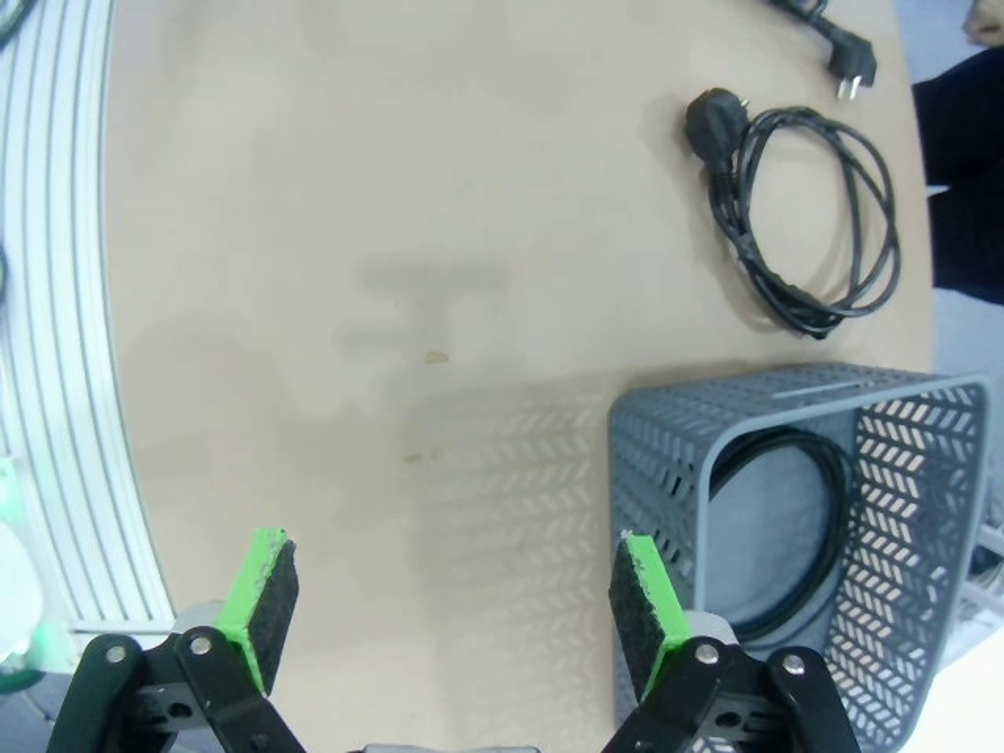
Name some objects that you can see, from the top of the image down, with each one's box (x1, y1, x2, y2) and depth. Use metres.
1. black power cable: [770, 0, 878, 100], 0.299 m
2. white ribbed panel: [0, 0, 173, 634], 0.402 m
3. black power cable: [686, 89, 902, 340], 0.288 m
4. gray plastic basket: [609, 364, 990, 751], 0.313 m
5. black power cable: [711, 427, 857, 643], 0.362 m

